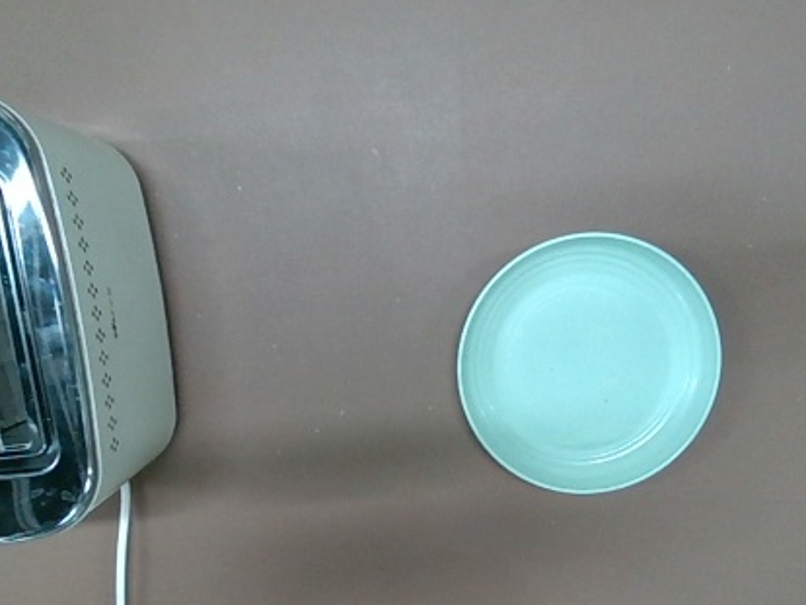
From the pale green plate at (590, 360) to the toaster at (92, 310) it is 14 in.
